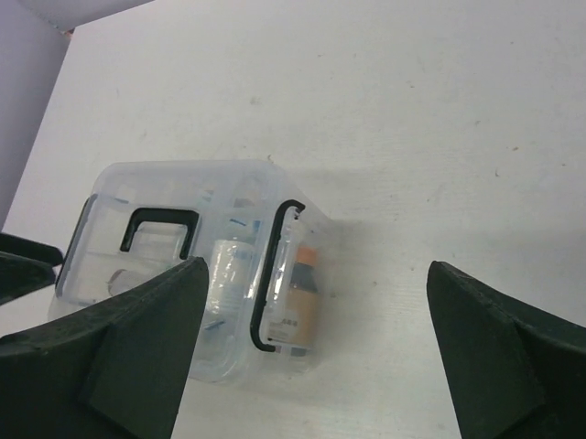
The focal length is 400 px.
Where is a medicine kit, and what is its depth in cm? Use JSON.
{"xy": [217, 210], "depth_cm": 31.6}
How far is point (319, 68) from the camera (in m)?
0.501
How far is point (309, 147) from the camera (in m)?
0.464
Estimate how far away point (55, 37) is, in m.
0.812
